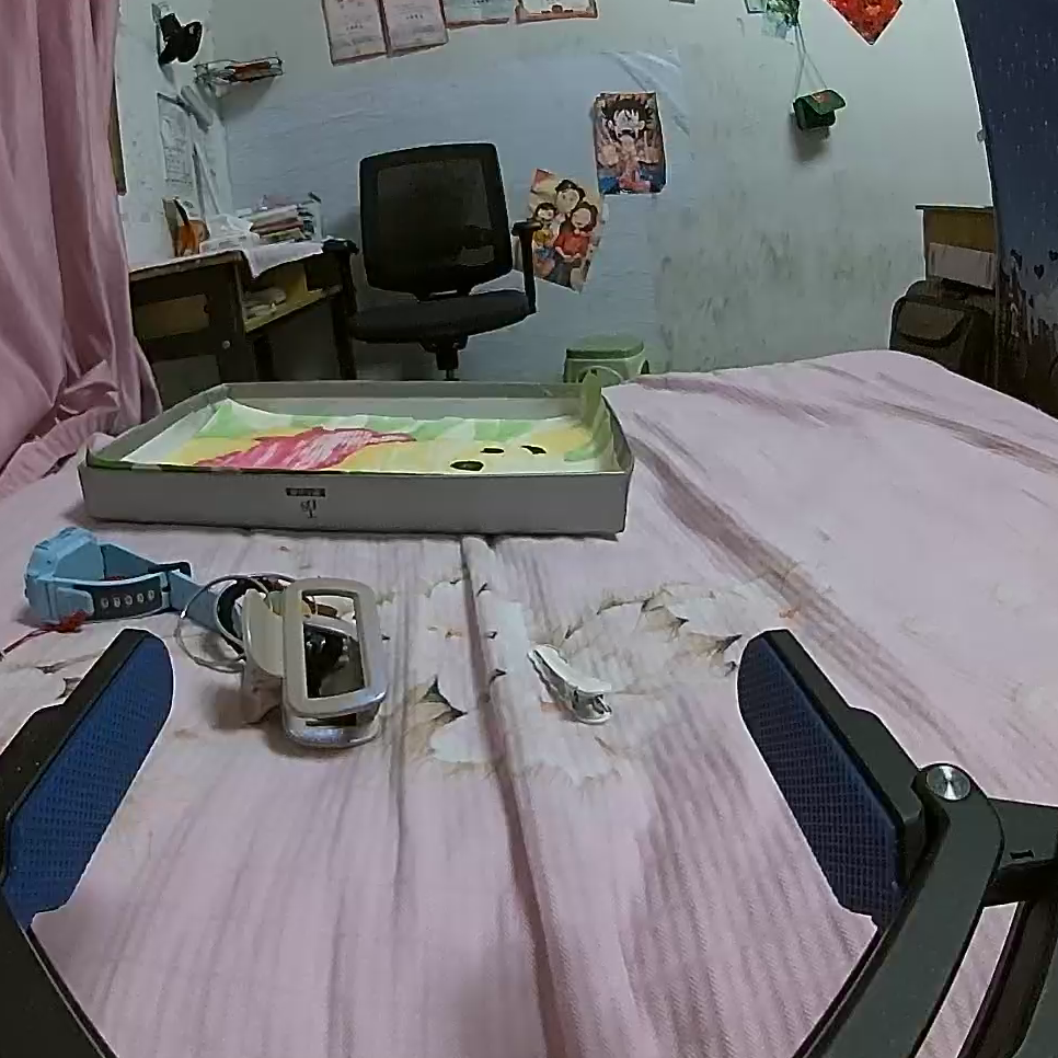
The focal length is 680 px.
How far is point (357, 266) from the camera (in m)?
2.088
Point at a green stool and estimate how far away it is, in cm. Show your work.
Pixel: (617, 359)
Opposite edges: (567, 357), (649, 362)
Size in pixels = sqrt((649 - 567)^2 + (362 - 357)^2) = 82 px
Actual size ≈ 25.4 cm
Distance from the camera = focal length * actual size / size in pixels = 680 * 25.4 / 82 = 210.6 cm
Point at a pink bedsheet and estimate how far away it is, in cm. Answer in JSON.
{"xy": [501, 912], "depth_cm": 13.4}
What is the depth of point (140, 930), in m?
0.123
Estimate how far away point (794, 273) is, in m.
2.143
